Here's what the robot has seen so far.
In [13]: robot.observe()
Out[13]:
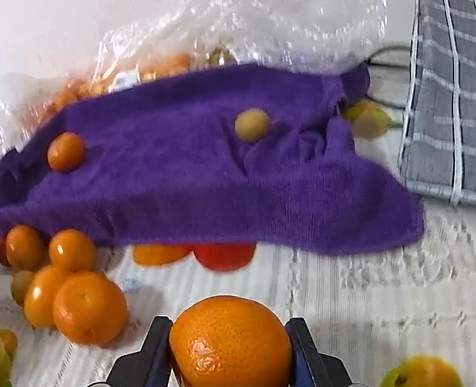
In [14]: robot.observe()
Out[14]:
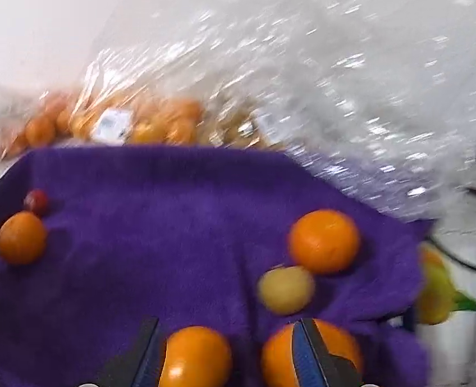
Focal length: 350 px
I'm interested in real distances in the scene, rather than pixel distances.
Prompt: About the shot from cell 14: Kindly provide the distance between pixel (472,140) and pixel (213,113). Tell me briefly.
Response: I'd say 0.227 metres.

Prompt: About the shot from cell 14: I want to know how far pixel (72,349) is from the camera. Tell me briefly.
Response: Pixel (72,349) sits about 0.167 metres away.

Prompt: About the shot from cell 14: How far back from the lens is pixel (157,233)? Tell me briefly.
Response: That's 0.241 metres.

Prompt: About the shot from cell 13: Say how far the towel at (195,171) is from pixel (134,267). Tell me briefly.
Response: ~0.090 metres

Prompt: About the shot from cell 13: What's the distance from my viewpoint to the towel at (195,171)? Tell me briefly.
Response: The towel at (195,171) sits about 0.261 metres away.

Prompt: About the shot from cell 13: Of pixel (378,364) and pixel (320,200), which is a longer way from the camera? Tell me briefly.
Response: It's pixel (320,200).

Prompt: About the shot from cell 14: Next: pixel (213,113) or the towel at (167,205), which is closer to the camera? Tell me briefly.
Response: The towel at (167,205), by the look of it.

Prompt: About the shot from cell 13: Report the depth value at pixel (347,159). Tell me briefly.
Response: It's 0.171 metres away.

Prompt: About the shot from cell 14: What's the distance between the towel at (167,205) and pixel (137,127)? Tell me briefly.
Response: I get 0.107 metres.

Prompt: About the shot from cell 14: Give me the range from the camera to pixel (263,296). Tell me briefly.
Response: The camera is 0.178 metres from pixel (263,296).

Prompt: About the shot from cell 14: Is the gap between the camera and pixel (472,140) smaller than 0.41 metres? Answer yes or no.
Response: yes

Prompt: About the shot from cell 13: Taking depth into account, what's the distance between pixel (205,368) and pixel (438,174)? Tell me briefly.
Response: Approximately 0.165 metres.

